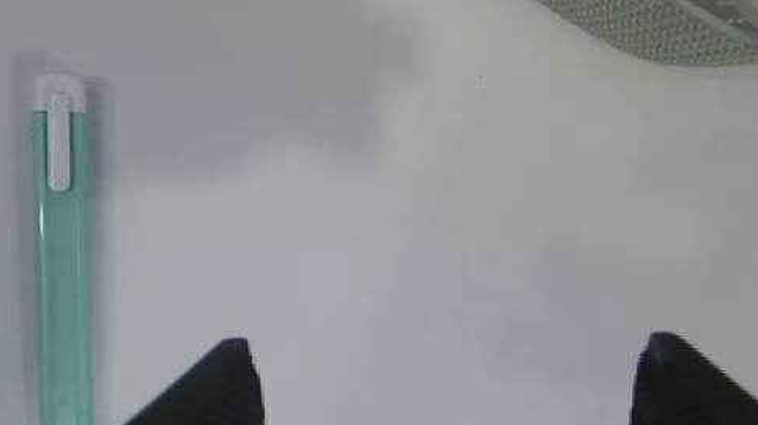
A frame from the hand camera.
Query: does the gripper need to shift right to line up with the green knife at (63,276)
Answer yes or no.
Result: no
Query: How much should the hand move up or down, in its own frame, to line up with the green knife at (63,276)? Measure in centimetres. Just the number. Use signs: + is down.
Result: 4.9
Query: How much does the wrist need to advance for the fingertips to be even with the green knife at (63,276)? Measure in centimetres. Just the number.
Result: 11.4
